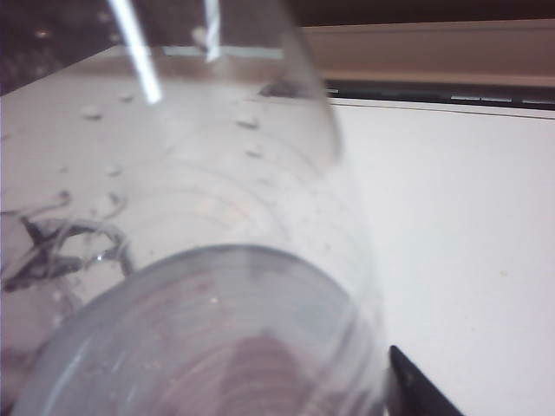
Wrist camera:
how far apart pixel 384,130 and pixel 359,100
Report lengths in inches.
3.2
i need the depth for pixel 532,99
Report lengths in inches.
15.1
Checking: how far is pixel 391,300 from my camera right now in inches?
8.9
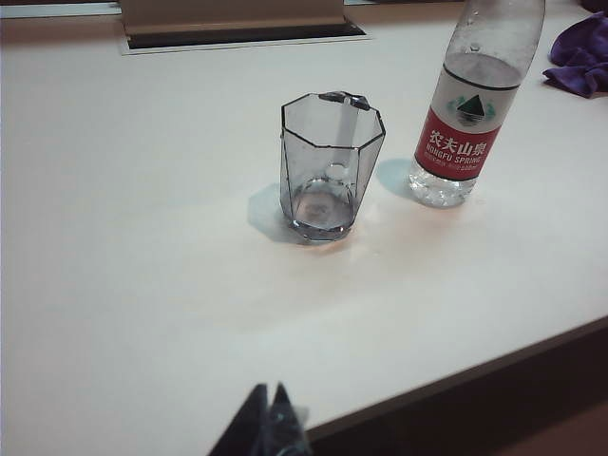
how far apart pixel 464,342 and pixel 320,208
Report lengths in inches.
5.8
i need the depth for pixel 97,123
Report lengths in inches.
18.5
Checking: how far is pixel 25,239 from my camera right now in inches?
13.6
